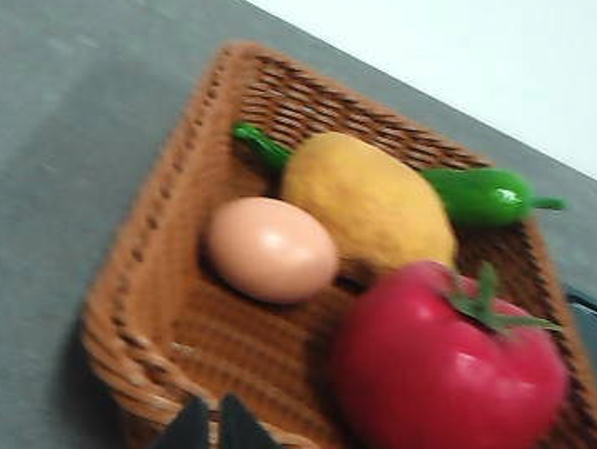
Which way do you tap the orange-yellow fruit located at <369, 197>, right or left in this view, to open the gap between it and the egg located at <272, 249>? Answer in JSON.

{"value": "right"}

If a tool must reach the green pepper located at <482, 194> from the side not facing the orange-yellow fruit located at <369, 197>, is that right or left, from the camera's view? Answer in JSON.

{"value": "right"}

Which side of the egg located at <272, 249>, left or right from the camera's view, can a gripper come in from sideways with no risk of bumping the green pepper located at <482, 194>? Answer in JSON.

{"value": "left"}

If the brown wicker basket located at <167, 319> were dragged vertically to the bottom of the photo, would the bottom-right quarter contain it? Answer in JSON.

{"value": "no"}

